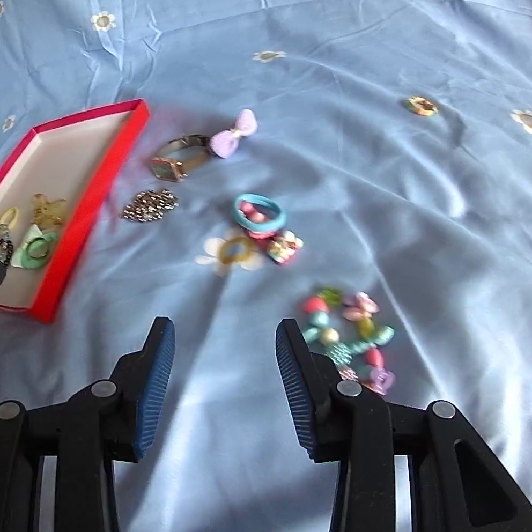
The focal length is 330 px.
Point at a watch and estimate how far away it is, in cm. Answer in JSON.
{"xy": [165, 167], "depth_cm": 30.0}
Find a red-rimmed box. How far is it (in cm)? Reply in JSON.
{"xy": [73, 157], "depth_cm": 38.7}
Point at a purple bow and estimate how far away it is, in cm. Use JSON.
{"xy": [224, 143], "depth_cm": 27.7}
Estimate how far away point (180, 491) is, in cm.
12.6
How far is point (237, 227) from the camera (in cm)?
24.0
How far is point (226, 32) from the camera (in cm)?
44.2
